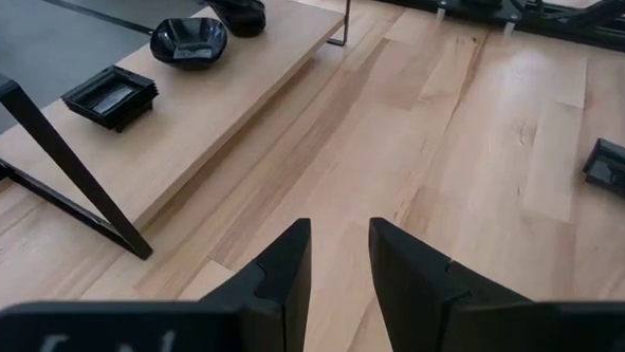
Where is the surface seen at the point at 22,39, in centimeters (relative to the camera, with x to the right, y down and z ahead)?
(-193.9, -91.3, 226.2)

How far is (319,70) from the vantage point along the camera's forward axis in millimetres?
475

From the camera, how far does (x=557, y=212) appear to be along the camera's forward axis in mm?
321

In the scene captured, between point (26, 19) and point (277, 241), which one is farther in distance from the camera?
point (26, 19)

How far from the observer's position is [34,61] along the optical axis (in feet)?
6.849

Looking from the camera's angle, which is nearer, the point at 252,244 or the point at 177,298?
the point at 177,298

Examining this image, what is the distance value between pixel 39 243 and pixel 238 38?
1.031 feet

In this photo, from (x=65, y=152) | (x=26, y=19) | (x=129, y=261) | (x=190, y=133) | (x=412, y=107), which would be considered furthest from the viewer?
(x=26, y=19)

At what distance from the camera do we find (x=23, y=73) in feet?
6.573

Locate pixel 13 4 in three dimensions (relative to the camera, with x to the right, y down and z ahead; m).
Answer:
(-2.287, -1.309, 2.588)

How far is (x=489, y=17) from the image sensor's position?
533mm

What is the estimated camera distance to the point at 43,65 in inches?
81.07

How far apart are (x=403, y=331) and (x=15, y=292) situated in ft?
1.098

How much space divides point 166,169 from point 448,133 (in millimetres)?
302

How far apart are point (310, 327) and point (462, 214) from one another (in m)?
0.175

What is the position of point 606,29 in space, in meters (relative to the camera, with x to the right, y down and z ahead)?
(0.437, -0.218, 0.505)

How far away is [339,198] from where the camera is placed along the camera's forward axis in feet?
1.100

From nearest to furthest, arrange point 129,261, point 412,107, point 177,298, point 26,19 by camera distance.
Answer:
point 177,298
point 129,261
point 412,107
point 26,19

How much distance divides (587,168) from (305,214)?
29.1cm

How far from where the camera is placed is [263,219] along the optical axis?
0.320 m

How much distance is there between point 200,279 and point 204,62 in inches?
9.28

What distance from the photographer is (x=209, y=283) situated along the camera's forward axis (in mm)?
281

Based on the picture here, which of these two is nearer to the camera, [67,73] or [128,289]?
[128,289]
